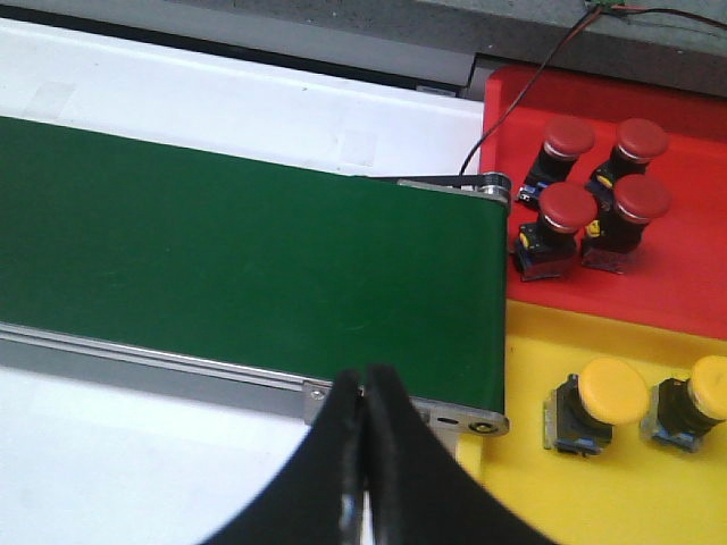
Q1. If something struck the yellow tray at pixel 642,493 on its right as seen in the photo, would the yellow tray at pixel 642,493 move toward the edge or the middle of the frame?
1) the middle 2) the edge
A1. 1) the middle

Q2. With the least rotation, the arm should get the yellow tray at pixel 642,493 off the edge of the image. Should the camera yaw right or left?
1) left 2) right
A2. 1) left

Q3. The red button at pixel 569,207 gets reached by a sideways scan starting at the image centre if the scan goes which way, right or left?
1) left 2) right
A3. 2) right

